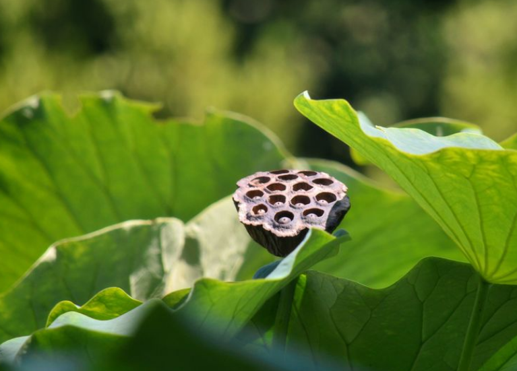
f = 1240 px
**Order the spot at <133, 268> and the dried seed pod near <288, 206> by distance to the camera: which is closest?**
The dried seed pod near <288, 206>

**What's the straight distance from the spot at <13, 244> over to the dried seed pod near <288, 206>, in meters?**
0.47m

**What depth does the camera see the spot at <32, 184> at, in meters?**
1.33m

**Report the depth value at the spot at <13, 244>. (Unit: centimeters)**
130cm

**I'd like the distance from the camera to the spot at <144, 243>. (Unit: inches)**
42in

